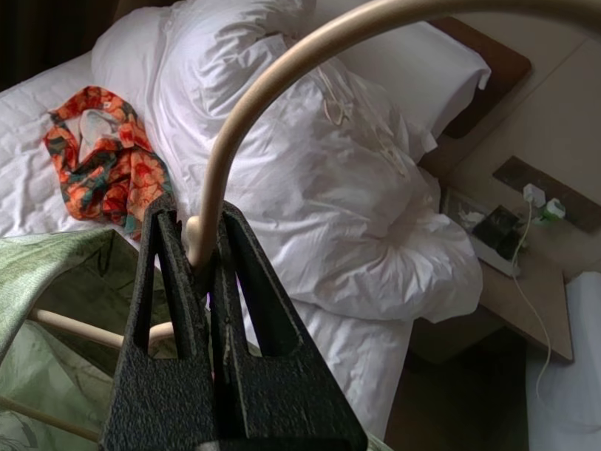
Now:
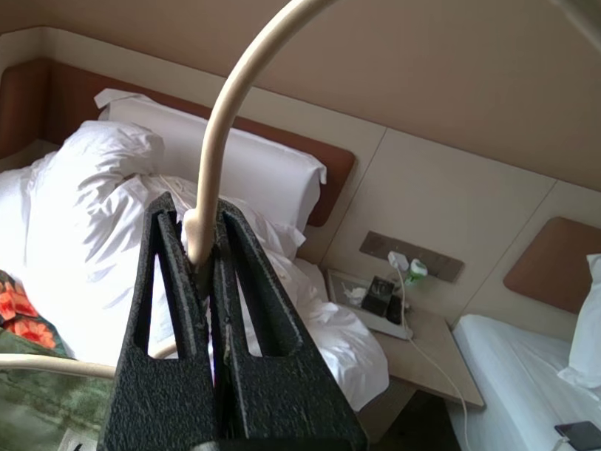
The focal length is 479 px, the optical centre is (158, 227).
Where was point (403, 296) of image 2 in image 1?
[525, 234]
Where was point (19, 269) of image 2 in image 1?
[143, 106]
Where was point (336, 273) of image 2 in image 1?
[456, 193]
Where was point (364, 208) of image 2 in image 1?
[515, 129]
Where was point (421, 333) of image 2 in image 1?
[530, 276]
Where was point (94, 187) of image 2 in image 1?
[236, 35]
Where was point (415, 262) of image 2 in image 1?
[554, 202]
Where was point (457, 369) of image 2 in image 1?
[556, 320]
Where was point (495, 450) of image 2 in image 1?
[566, 402]
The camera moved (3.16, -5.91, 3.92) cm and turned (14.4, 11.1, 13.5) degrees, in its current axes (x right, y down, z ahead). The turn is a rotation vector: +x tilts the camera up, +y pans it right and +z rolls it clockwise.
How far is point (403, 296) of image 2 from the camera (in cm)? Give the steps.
Match in image 1: (525, 234)
Lens distortion: too large to triangulate
Depth by eye: about 173.6 cm
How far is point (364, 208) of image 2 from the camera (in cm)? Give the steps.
Match in image 1: (515, 129)
Lens distortion: too large to triangulate
Depth by eye: about 170.2 cm
